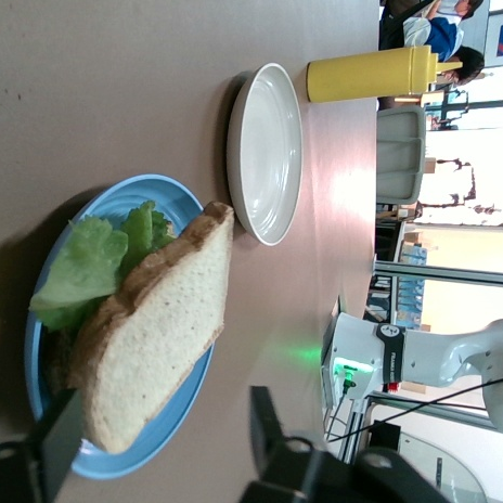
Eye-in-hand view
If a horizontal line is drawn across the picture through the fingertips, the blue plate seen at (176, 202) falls above it.
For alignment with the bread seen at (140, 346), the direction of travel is left.
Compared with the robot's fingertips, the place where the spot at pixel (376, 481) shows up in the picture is lower.
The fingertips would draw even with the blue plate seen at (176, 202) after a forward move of 16.4 centimeters.
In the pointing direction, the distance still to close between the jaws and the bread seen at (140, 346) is 5.9 centimeters.
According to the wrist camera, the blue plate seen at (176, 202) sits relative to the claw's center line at 8.3 centimeters up.
